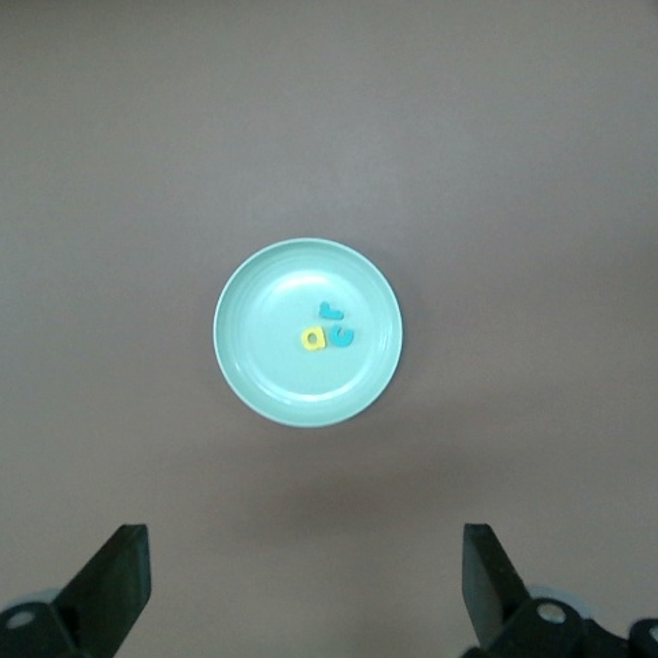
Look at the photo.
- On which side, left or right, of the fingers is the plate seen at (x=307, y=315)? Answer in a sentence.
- To center on the plate seen at (x=307, y=315), the arm must translate left.
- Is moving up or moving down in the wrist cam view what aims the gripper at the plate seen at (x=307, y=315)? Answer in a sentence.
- Judging by the wrist camera, the tool tip reaches alignment with the plate seen at (x=307, y=315) by moving up.
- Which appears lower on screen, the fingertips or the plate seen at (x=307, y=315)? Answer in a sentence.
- The fingertips are lower in the frame.
